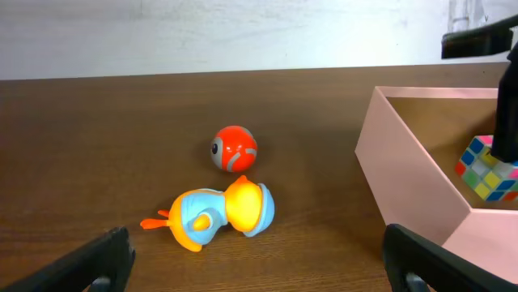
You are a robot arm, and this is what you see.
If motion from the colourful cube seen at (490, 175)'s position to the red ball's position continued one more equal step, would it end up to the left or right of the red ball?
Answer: left
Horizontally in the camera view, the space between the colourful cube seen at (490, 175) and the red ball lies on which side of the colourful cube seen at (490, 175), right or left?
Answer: left
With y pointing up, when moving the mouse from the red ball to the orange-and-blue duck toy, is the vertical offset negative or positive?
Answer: negative
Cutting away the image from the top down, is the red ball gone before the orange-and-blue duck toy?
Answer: yes
